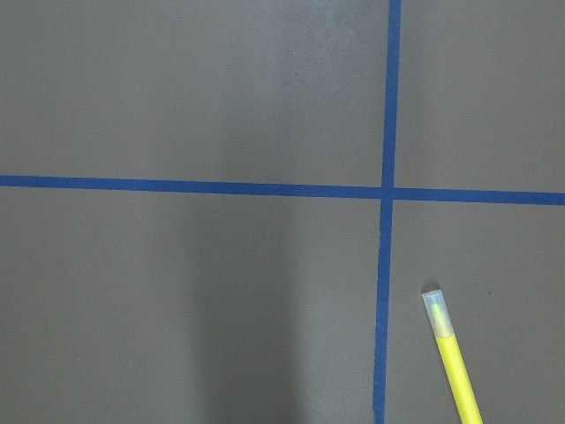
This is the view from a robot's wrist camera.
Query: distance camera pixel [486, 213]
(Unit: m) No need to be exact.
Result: 0.33
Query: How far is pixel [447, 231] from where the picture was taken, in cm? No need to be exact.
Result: 34
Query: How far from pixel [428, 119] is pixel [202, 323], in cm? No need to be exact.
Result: 26
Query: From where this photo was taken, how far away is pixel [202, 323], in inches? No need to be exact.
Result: 14
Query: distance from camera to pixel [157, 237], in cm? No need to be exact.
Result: 36
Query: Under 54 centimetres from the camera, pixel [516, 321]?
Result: yes
